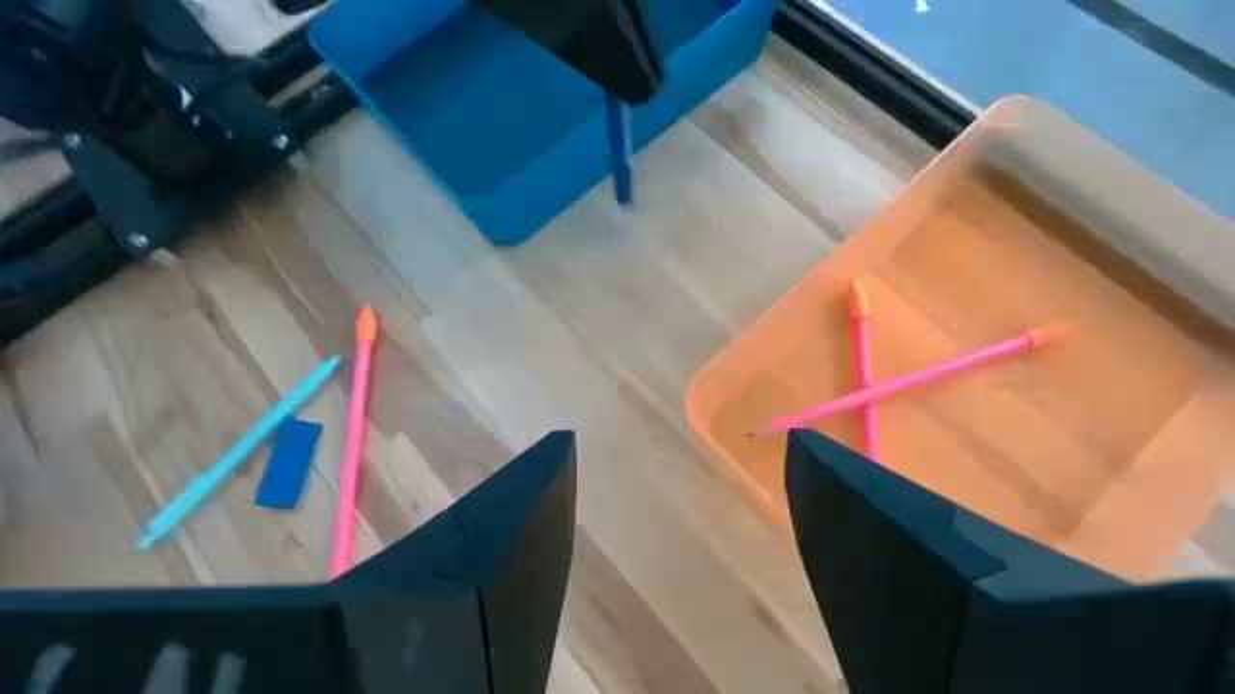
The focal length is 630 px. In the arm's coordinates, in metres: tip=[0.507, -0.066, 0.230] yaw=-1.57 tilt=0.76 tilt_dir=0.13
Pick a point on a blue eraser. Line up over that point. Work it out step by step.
Blue eraser: at (290, 463)
Where the gripper would land: (704, 555)
Gap right in the image ≈ -0.232 m
Gap up in the image ≈ 0.049 m
Image right, in the arm's axes = (cos(yaw), sin(yaw)) = (cos(-1.57), sin(-1.57)) = (0.001, -1.000)
Image up, in the arm's axes = (-sin(yaw), cos(yaw)) = (1.000, 0.001)
Move = gap right × image right + gap up × image up = -0.232 × (0.001, -1.000) + 0.049 × (1.000, 0.001) = (0.049, 0.232) m
Goal = tip + move = (0.507, -0.066) + (0.049, 0.232) = (0.556, 0.166) m
Distance to move = √(0.049² + 0.232²) = 0.237 m
Already lined up (within 0.02 m)? 0.237 ≥ 0.02, so no
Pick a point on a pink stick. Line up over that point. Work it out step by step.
Pink stick: at (356, 434)
Where the gripper would land: (704, 555)
Gap right in the image ≈ -0.195 m
Gap up in the image ≈ 0.065 m
Image right, in the arm's axes = (cos(yaw), sin(yaw)) = (cos(-1.57), sin(-1.57)) = (0.001, -1.000)
Image up, in the arm's axes = (-sin(yaw), cos(yaw)) = (1.000, 0.001)
Move = gap right × image right + gap up × image up = -0.195 × (0.001, -1.000) + 0.065 × (1.000, 0.001) = (0.065, 0.195) m
Goal = tip + move = (0.507, -0.066) + (0.065, 0.195) = (0.572, 0.129) m
Distance to move = √(0.065² + 0.195²) = 0.206 m
Already lined up (within 0.02 m)? 0.206 ≥ 0.02, so no
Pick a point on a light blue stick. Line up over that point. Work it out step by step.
Light blue stick: at (244, 453)
Where the gripper would land: (704, 555)
Gap right in the image ≈ -0.261 m
Gap up in the image ≈ 0.055 m
Image right, in the arm's axes = (cos(yaw), sin(yaw)) = (cos(-1.57), sin(-1.57)) = (0.001, -1.000)
Image up, in the arm's axes = (-sin(yaw), cos(yaw)) = (1.000, 0.001)
Move = gap right × image right + gap up × image up = -0.261 × (0.001, -1.000) + 0.055 × (1.000, 0.001) = (0.055, 0.261) m
Goal = tip + move = (0.507, -0.066) + (0.055, 0.261) = (0.562, 0.195) m
Distance to move = √(0.055² + 0.261²) = 0.267 m
Already lined up (within 0.02 m)? 0.267 ≥ 0.02, so no
